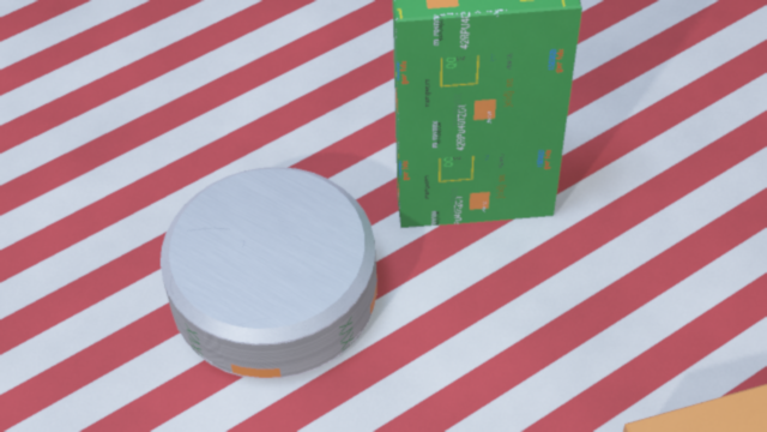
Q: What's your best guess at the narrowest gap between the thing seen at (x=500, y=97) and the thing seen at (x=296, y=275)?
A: ~0.7 in.
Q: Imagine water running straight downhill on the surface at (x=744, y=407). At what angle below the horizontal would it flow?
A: ~0 deg.
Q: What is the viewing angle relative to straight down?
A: ~37 deg.
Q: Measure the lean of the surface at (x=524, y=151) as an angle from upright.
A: ~0 deg.
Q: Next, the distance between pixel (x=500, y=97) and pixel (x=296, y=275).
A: ~4.1 in.
